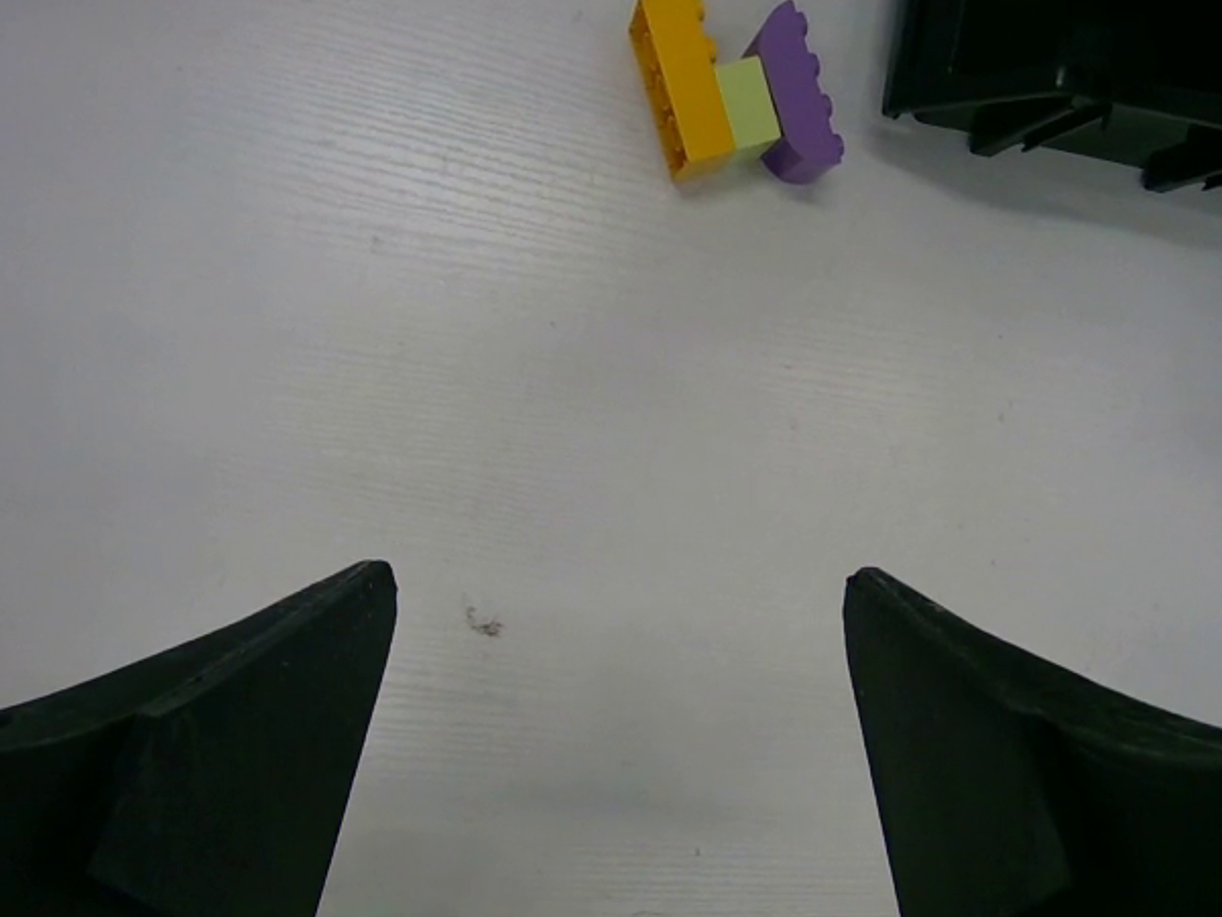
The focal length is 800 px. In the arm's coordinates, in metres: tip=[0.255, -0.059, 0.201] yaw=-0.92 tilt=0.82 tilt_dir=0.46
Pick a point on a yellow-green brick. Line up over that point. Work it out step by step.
Yellow-green brick: at (743, 82)
Going straight down, the gripper lands at: (542, 495)
Gap right in the image ≈ 0.073 m
Gap up in the image ≈ 0.159 m
Image right, in the arm's axes = (cos(yaw), sin(yaw)) = (cos(-0.92), sin(-0.92)) = (0.606, -0.796)
Image up, in the arm's axes = (-sin(yaw), cos(yaw)) = (0.796, 0.606)
Move = gap right · image right + gap up · image up = 0.073 · (0.606, -0.796) + 0.159 · (0.796, 0.606) = (0.171, 0.038) m
Target = tip + move = (0.255, -0.059) + (0.171, 0.038) = (0.426, -0.021) m
Length of the move = √(0.171² + 0.038²) = 0.175 m
Lined up before the move (within 0.02 m)? 0.175 ≥ 0.02, so no
